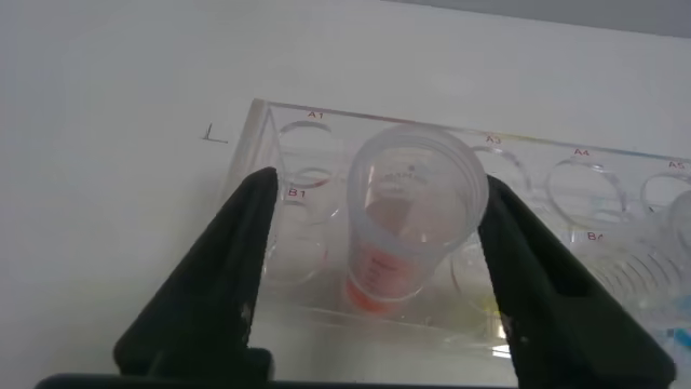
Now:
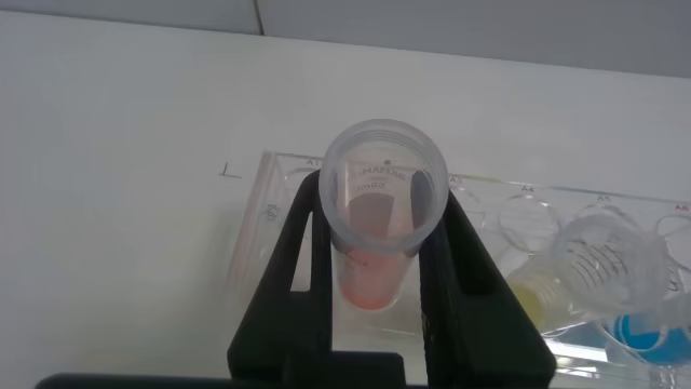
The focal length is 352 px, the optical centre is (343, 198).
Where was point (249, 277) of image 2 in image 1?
hidden
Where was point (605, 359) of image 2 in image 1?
hidden
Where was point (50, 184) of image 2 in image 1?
out of view
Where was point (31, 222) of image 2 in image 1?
out of view
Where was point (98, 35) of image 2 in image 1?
out of view
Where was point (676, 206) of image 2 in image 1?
out of view
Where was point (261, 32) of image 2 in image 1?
out of view
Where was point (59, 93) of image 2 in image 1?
out of view
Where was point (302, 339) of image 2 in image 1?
on the gripper
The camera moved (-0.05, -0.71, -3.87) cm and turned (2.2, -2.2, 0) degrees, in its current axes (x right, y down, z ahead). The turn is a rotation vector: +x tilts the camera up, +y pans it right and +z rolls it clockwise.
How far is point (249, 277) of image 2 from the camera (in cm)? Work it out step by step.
Match in image 1: hidden, so can't triangulate
Depth by eye: about 22.8 cm
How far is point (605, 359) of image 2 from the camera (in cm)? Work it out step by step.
Match in image 1: hidden, so can't triangulate
Depth by eye: about 20.0 cm
